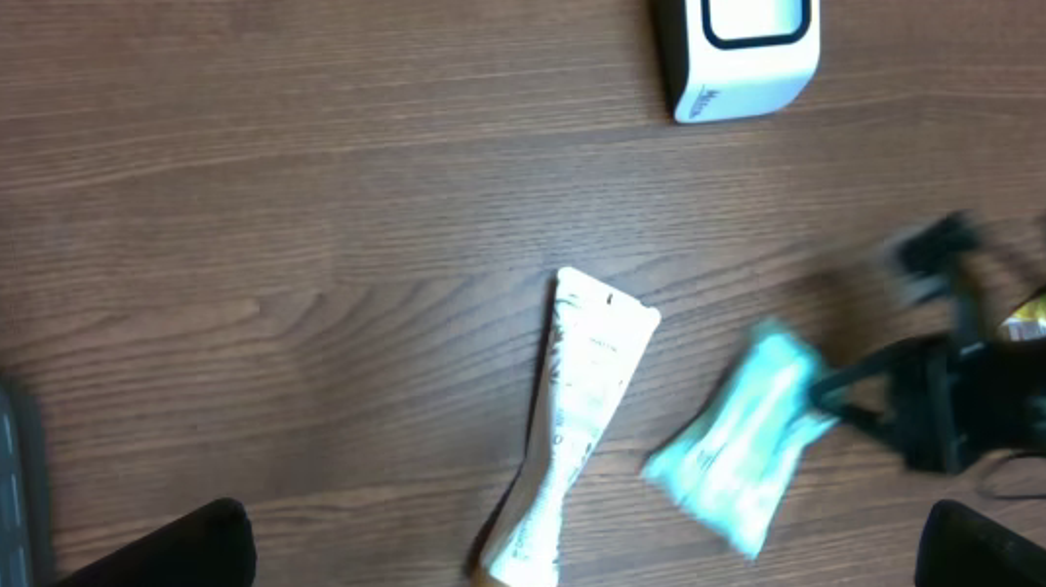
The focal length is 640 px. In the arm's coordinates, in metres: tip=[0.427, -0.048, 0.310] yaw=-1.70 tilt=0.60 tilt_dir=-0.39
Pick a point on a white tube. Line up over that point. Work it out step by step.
White tube: pixel (603, 322)
Going straight down, the gripper lands at: (485, 421)
Gap right in the image ≈ 0.070 m
Gap up in the image ≈ 0.062 m
Image right, in the arm's axes = (cos(yaw), sin(yaw)) = (cos(-1.70), sin(-1.70)) = (-0.129, -0.992)
Image up, in the arm's axes = (-sin(yaw), cos(yaw)) = (0.992, -0.129)
Move = gap right × image right + gap up × image up = 0.070 × (-0.129, -0.992) + 0.062 × (0.992, -0.129) = (0.052, -0.077) m
Goal = tip + move = (0.427, -0.048) + (0.052, -0.077) = (0.479, -0.125) m
Distance to move = √(0.052² + (-0.077)²) = 0.093 m
Lined up before moving (within 0.02 m)? 0.093 ≥ 0.02, so no
